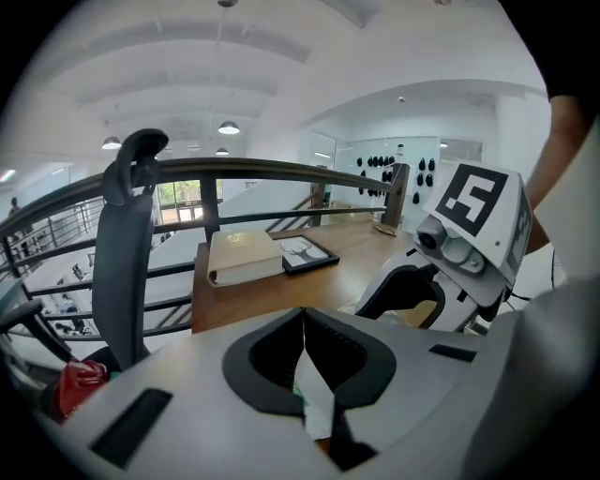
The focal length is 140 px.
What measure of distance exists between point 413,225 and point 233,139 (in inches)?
251.17

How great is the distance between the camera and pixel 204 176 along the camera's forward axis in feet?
1.354

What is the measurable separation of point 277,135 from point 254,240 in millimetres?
3934

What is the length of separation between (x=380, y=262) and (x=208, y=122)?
579.6 centimetres

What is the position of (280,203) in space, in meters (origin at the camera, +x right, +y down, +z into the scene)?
(-0.333, -0.572, 2.251)

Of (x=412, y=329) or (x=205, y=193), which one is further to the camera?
(x=205, y=193)

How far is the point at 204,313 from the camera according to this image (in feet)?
0.619

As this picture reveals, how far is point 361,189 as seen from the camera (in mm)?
3532

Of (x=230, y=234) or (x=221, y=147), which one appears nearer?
(x=230, y=234)

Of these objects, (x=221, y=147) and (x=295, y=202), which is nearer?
(x=295, y=202)

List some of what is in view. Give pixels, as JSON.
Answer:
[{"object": "pack", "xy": [314, 398]}]

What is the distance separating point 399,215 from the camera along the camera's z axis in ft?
4.494

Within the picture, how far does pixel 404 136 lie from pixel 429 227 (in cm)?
378.9

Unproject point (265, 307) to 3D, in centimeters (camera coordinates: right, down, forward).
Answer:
(-5.9, 11.6, 22.0)

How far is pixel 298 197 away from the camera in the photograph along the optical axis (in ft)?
7.954

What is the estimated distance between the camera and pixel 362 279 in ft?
1.002

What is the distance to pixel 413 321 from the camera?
0.611 ft

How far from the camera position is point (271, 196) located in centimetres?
211.9
